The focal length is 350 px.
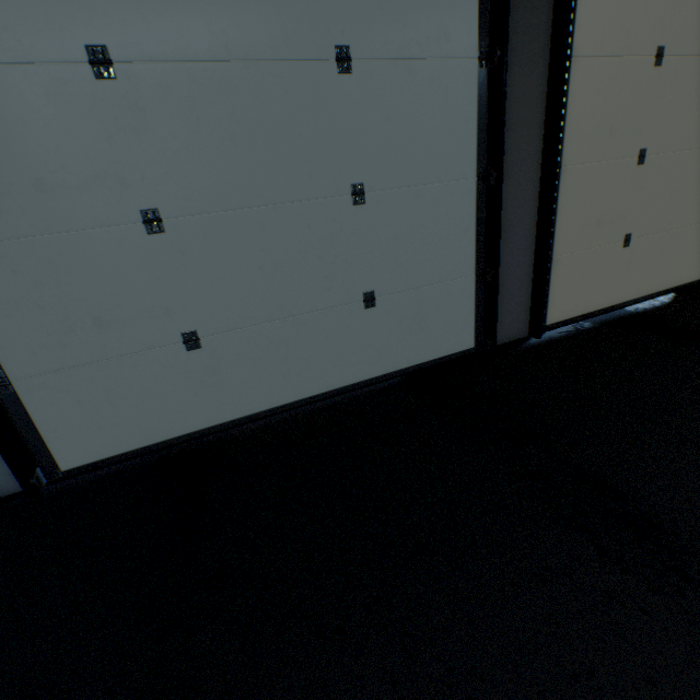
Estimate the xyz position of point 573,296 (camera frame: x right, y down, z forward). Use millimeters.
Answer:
(1551, -368, 2428)

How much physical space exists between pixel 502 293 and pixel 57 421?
243 cm

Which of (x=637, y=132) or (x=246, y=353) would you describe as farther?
(x=637, y=132)

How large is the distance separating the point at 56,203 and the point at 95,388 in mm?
747

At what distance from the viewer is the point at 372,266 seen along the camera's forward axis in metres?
1.81

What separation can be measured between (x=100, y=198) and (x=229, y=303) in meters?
0.60

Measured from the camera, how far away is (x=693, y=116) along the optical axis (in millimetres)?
2291

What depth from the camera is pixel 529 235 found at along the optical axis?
2.15 metres

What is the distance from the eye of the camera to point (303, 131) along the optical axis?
4.91ft

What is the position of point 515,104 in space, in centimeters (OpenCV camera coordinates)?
(87, -129, 184)

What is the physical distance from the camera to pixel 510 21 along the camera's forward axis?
66.5 inches

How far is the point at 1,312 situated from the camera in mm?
1326

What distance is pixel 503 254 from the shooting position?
83.6 inches

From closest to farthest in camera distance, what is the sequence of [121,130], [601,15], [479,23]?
1. [121,130]
2. [479,23]
3. [601,15]

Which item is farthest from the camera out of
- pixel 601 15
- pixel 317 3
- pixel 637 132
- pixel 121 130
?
pixel 637 132

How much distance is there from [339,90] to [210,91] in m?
0.53

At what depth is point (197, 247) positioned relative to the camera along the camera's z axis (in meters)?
1.49

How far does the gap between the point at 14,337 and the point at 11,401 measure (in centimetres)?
28

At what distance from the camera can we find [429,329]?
6.80ft

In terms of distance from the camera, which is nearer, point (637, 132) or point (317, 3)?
point (317, 3)

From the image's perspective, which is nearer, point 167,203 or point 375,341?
point 167,203

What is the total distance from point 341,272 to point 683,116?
2.51 metres

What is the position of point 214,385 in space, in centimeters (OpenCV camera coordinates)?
(-66, 17, 171)
